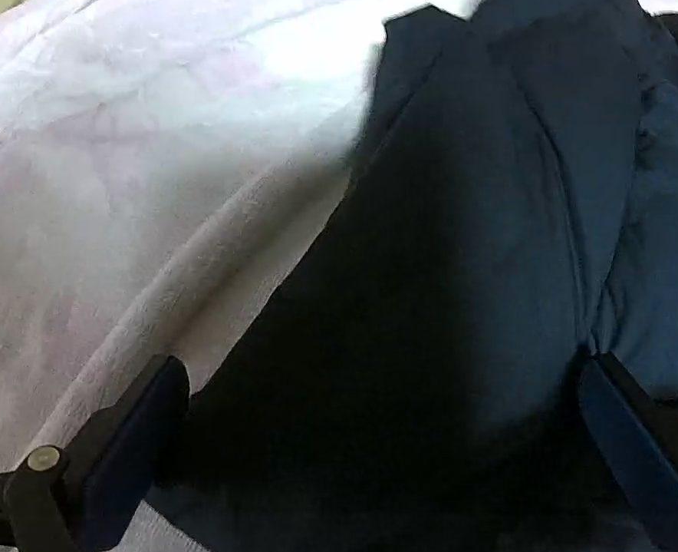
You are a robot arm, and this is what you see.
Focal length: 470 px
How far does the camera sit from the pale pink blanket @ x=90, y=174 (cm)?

19.2 centimetres

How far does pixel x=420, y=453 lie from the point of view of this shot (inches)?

3.6 inches

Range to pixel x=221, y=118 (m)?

0.203 metres

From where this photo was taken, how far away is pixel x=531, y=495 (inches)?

3.6 inches

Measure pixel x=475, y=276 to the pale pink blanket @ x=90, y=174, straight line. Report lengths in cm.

17.7 centimetres

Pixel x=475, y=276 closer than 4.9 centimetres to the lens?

No

